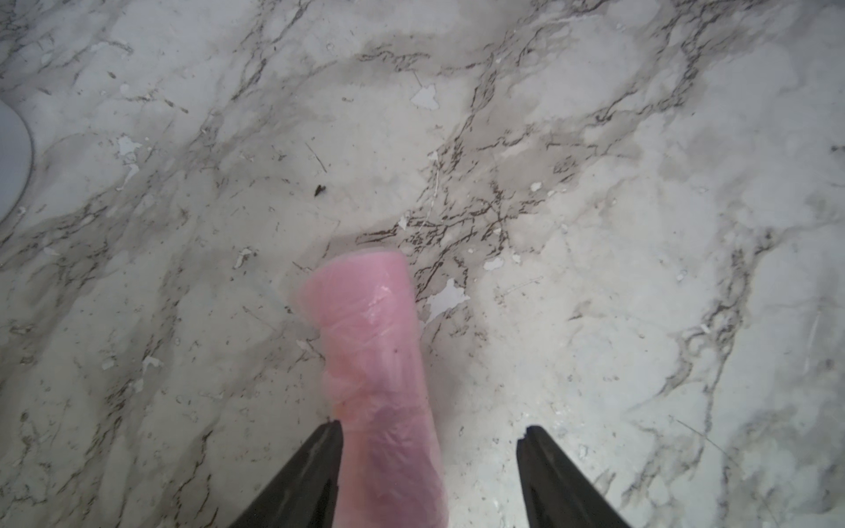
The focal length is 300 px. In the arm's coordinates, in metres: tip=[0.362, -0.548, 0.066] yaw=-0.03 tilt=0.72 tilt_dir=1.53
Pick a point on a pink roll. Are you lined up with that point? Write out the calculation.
Pink roll: at (370, 329)
Spot straight below the gripper: (426, 417)
Offset right in the image ≈ -0.022 m
Offset up in the image ≈ 0.033 m
Image right, in the arm's axes = (cos(yaw), sin(yaw)) = (cos(-0.03), sin(-0.03)) = (1.000, -0.030)
Image up, in the arm's axes = (-sin(yaw), cos(yaw)) = (0.030, 1.000)
Move = offset right × image right + offset up × image up = -0.022 × (1.000, -0.030) + 0.033 × (0.030, 1.000) = (-0.021, 0.034) m
Target = tip + move = (0.362, -0.548) + (-0.021, 0.034) = (0.341, -0.514) m
Length of the move = √((-0.021)² + 0.034²) = 0.040 m
Lined up (within 0.02 m)? 0.040 ≥ 0.02, so no
